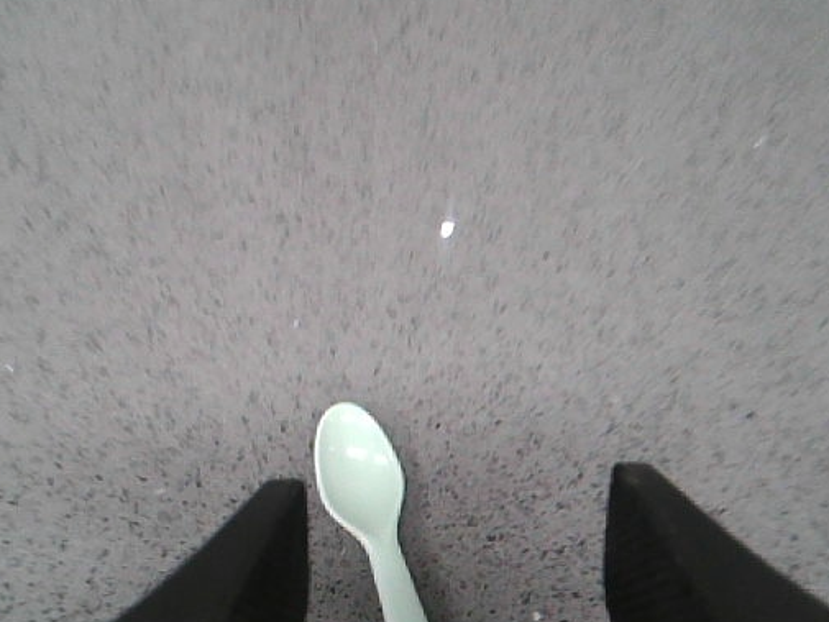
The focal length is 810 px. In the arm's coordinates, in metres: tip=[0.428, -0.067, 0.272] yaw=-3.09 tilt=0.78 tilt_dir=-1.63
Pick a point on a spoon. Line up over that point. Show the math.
Spoon: pixel (358, 463)
Where the gripper would land: (380, 609)
Offset right in the image ≈ -0.010 m
Offset up in the image ≈ 0.055 m
Image right, in the arm's axes = (cos(yaw), sin(yaw)) = (cos(-3.09), sin(-3.09)) = (-0.999, -0.052)
Image up, in the arm's axes = (-sin(yaw), cos(yaw)) = (0.052, -0.999)
Move = offset right · image right + offset up · image up = -0.010 · (-0.999, -0.052) + 0.055 · (0.052, -0.999) = (0.013, -0.054) m
Target = tip + move = (0.428, -0.067) + (0.013, -0.054) = (0.441, -0.121) m
Length of the move = √(0.013² + (-0.054)²) = 0.056 m
Lined up already (within 0.02 m)? 0.056 ≥ 0.02, so no
